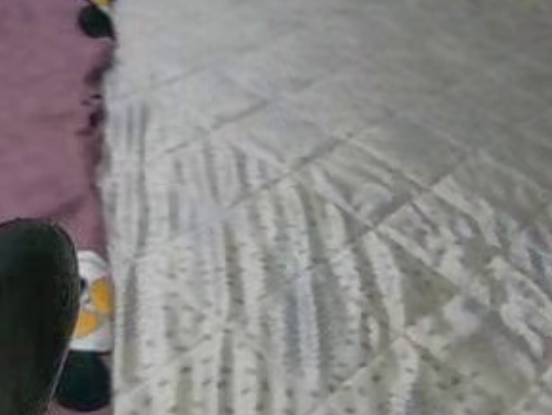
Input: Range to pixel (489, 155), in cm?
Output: Roughly 80.0 centimetres.
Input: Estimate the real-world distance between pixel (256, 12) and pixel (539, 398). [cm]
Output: Somewhere around 59.0 centimetres.
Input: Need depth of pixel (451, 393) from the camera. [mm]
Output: 544 millimetres.
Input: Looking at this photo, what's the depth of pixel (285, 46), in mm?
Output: 904 millimetres.
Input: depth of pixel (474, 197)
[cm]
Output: Estimated at 73.8 centimetres.
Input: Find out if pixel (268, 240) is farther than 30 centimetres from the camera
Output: Yes
